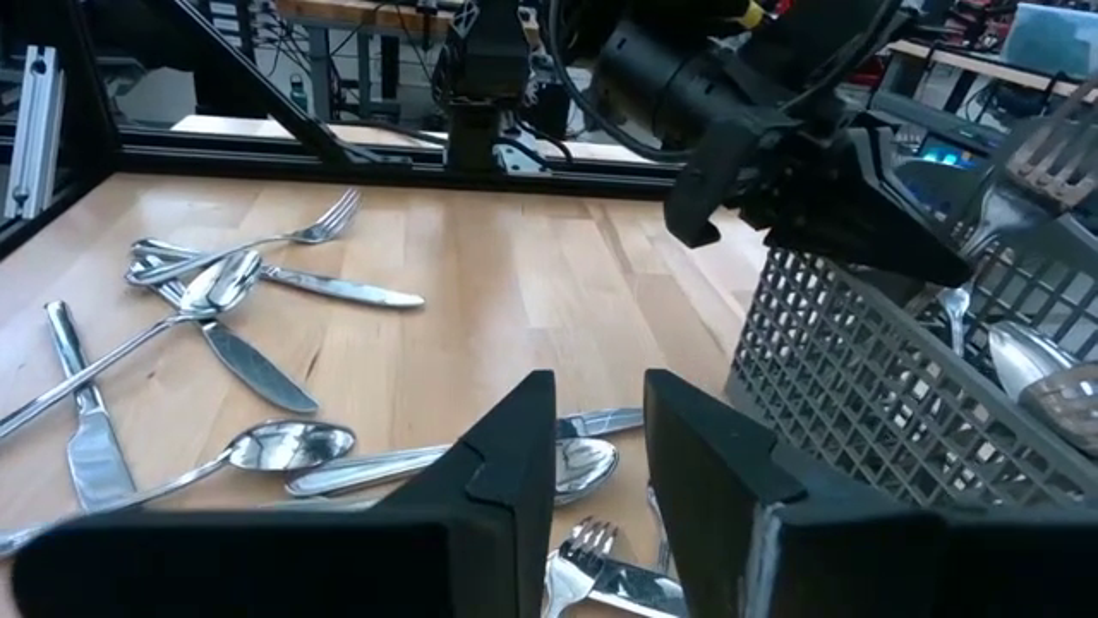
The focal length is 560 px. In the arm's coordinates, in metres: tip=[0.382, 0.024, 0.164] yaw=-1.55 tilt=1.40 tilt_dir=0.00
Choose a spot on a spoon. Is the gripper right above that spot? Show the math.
Spoon: at (218, 289)
Spot straight below the gripper: below the picture
Gap right in the picture ≈ -0.222 m
Gap up in the picture ≈ 0.245 m
Picture right, in the arm's axes = (cos(yaw), sin(yaw)) = (cos(-1.55), sin(-1.55)) = (0.021, -1.000)
Picture up, in the arm's axes = (-sin(yaw), cos(yaw)) = (1.000, 0.021)
Move = gap right × picture right + gap up × picture up = -0.222 × (0.021, -1.000) + 0.245 × (1.000, 0.021) = (0.240, 0.227) m
Goal = tip + move = (0.382, 0.024) + (0.240, 0.227) = (0.622, 0.251) m
Distance to move = √(0.240² + 0.227²) = 0.330 m
Lined up (within 0.02 m)? 0.330 ≥ 0.02, so no
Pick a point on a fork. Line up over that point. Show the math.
Fork: at (314, 234)
Spot straight below the gripper: below the picture
Gap right in the picture ≈ -0.200 m
Gap up in the picture ≈ 0.360 m
Picture right, in the arm's axes = (cos(yaw), sin(yaw)) = (cos(-1.55), sin(-1.55)) = (0.021, -1.000)
Picture up, in the arm's axes = (-sin(yaw), cos(yaw)) = (1.000, 0.021)
Move = gap right × picture right + gap up × picture up = -0.200 × (0.021, -1.000) + 0.360 × (1.000, 0.021) = (0.356, 0.208) m
Goal = tip + move = (0.382, 0.024) + (0.356, 0.208) = (0.738, 0.232) m
Distance to move = √(0.356² + 0.208²) = 0.412 m
Already lined up (within 0.02 m)? 0.412 ≥ 0.02, so no
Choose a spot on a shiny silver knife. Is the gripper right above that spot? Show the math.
Shiny silver knife: at (246, 361)
Spot straight below the gripper: below the picture
Gap right in the picture ≈ -0.181 m
Gap up in the picture ≈ 0.191 m
Picture right, in the arm's axes = (cos(yaw), sin(yaw)) = (cos(-1.55), sin(-1.55)) = (0.021, -1.000)
Picture up, in the arm's axes = (-sin(yaw), cos(yaw)) = (1.000, 0.021)
Move = gap right × picture right + gap up × picture up = -0.181 × (0.021, -1.000) + 0.191 × (1.000, 0.021) = (0.187, 0.185) m
Goal = tip + move = (0.382, 0.024) + (0.187, 0.185) = (0.569, 0.209) m
Distance to move = √(0.187² + 0.185²) = 0.263 m
Lined up (within 0.02 m)? 0.263 ≥ 0.02, so no
